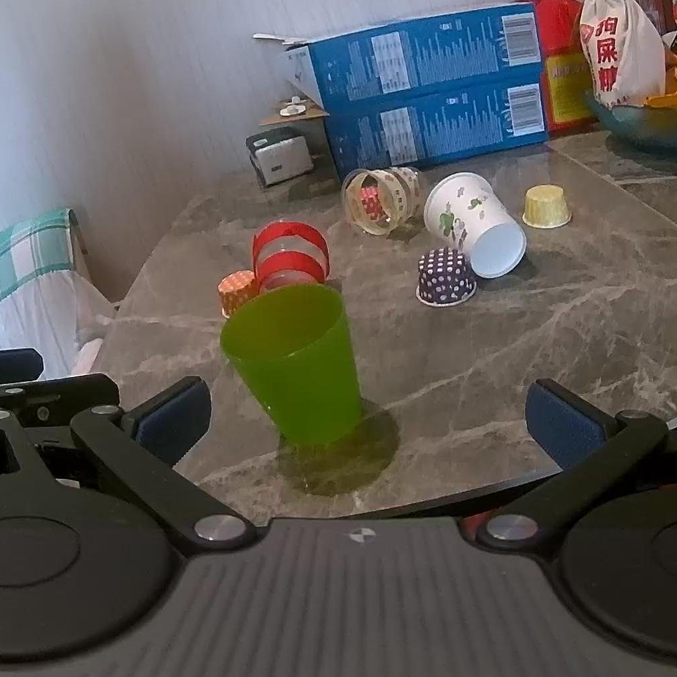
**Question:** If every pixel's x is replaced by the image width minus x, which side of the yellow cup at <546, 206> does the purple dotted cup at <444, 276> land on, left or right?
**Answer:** right

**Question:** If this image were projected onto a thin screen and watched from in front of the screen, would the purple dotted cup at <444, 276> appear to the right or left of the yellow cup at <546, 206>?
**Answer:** left

